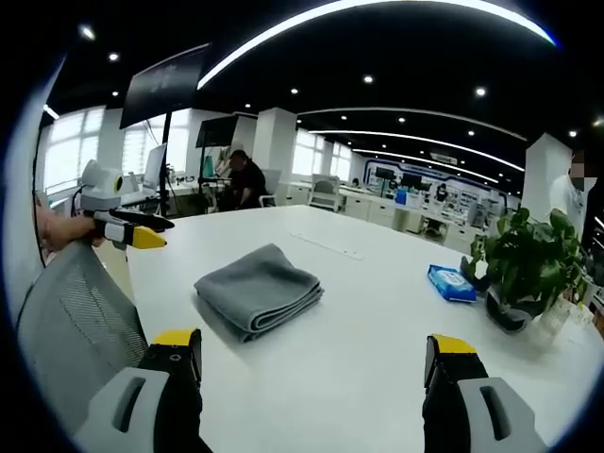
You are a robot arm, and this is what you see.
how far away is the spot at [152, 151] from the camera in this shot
approximately 709 millimeters
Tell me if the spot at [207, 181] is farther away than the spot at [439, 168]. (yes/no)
no
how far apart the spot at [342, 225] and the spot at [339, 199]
approximately 2114 millimeters
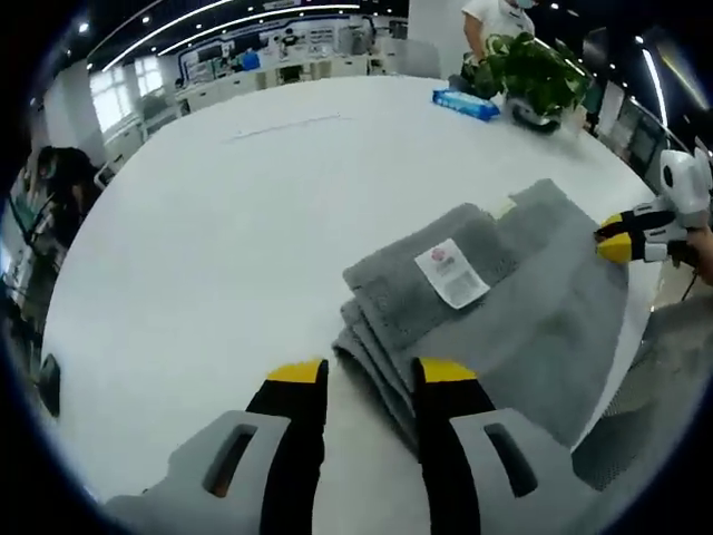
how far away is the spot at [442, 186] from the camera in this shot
approximately 247 millimeters
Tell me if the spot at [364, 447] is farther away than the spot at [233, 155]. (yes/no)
no
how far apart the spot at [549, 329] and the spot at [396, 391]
approximately 108 millimeters
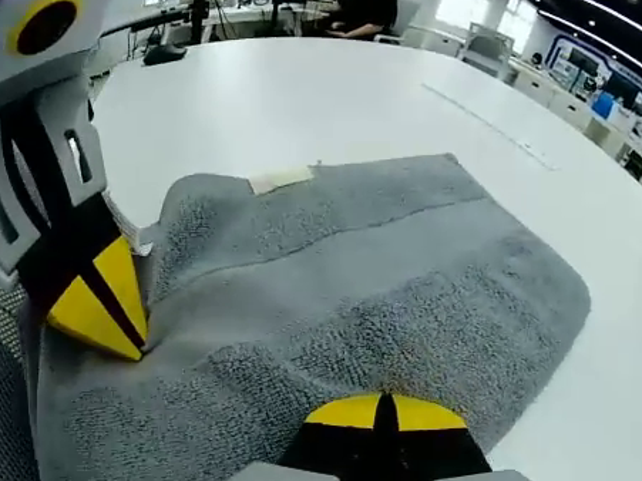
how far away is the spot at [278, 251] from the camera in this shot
approximately 155 millimeters
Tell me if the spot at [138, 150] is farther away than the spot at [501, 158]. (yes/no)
no
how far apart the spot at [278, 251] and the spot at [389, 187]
approximately 98 millimeters
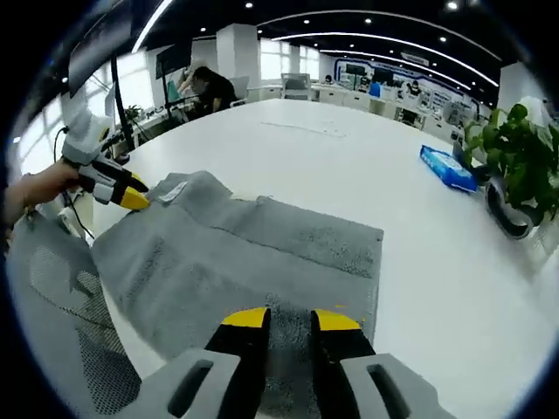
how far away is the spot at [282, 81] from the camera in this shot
approximately 2178 millimeters
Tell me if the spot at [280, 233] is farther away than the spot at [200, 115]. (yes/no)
no
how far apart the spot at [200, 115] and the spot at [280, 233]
approximately 2310 millimeters
